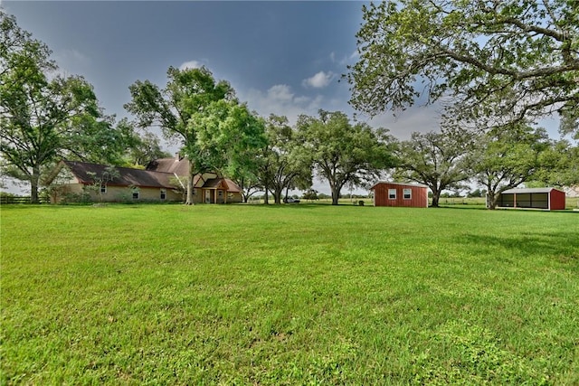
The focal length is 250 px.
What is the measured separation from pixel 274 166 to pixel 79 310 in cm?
3122

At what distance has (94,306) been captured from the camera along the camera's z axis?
2.93 meters

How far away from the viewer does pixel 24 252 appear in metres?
5.06

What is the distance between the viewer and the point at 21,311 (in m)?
2.77

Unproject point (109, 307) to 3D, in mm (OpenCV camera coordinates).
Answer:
(-2117, 1348, 2906)

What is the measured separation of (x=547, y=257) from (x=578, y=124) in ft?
29.8

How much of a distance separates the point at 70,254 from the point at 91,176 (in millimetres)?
25866

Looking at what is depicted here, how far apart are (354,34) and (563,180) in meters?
28.8

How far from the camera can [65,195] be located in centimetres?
2339

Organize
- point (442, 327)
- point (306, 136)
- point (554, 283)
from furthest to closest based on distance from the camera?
point (306, 136)
point (554, 283)
point (442, 327)

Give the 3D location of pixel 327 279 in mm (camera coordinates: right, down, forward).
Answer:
(608, 1407, 4016)

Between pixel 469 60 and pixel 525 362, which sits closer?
pixel 525 362

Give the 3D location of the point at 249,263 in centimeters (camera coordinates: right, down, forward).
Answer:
(-78, 137, 481)

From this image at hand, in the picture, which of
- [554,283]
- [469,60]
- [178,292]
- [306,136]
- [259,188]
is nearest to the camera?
[178,292]

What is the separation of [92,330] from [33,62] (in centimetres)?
3072

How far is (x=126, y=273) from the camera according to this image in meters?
4.06

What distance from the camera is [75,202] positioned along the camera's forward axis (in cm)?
2227

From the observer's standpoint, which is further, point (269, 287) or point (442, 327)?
point (269, 287)

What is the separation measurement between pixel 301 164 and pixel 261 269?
88.1 ft

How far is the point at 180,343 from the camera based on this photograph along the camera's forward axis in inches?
89.7

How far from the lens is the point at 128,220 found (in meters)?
10.7

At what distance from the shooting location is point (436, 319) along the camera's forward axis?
2.81 metres

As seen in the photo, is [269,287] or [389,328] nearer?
[389,328]
